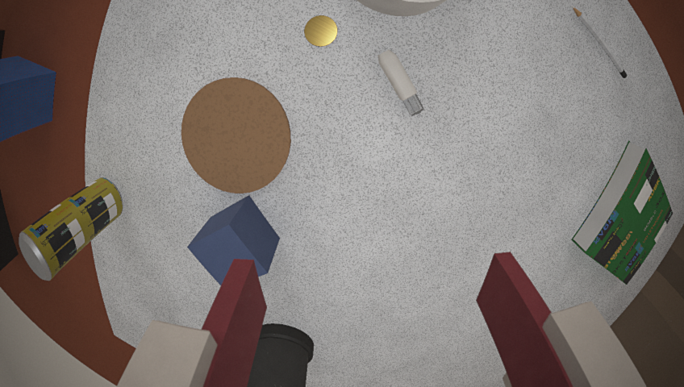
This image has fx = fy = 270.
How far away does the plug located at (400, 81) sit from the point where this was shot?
0.19 m
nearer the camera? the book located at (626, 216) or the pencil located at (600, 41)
the pencil
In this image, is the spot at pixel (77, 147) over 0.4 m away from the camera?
yes
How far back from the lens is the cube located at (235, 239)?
0.20 m
